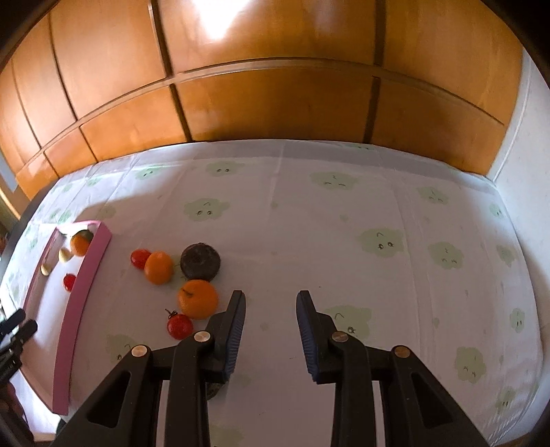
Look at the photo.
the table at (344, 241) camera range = 241 millimetres.
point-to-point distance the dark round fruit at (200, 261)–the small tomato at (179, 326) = 70 millimetres.
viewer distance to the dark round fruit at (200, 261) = 211 millimetres.
